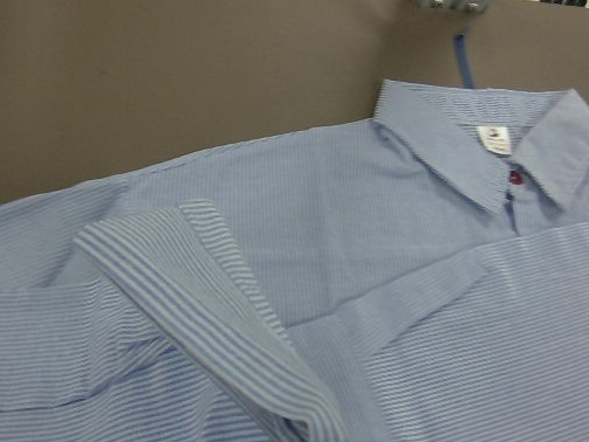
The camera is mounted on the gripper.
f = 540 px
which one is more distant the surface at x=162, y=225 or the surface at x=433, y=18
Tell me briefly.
The surface at x=433, y=18, by depth.
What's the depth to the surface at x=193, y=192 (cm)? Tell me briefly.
Close to 33.6 centimeters.
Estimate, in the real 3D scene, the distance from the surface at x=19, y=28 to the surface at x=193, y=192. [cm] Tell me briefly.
Estimated: 16.5 centimeters.
